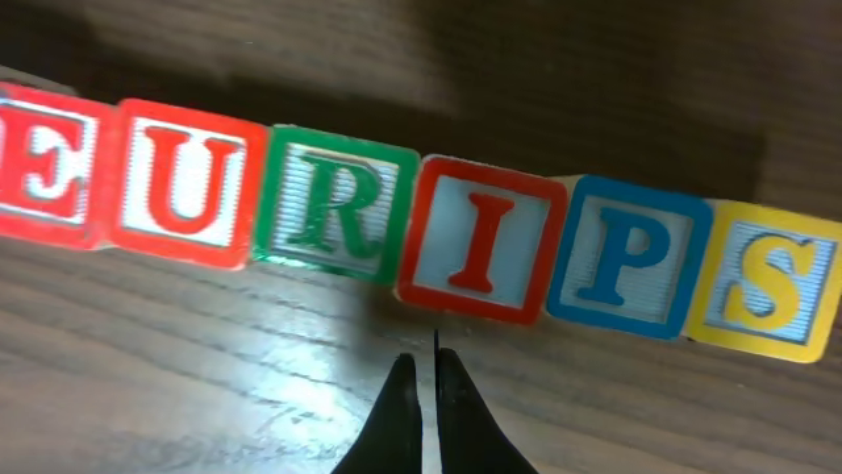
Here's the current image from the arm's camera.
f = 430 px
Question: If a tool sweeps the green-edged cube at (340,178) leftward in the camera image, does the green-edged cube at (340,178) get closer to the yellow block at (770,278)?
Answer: no

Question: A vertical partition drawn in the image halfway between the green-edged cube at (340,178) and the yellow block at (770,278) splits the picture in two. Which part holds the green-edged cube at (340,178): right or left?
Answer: left

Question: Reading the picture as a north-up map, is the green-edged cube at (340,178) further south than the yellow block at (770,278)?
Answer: no

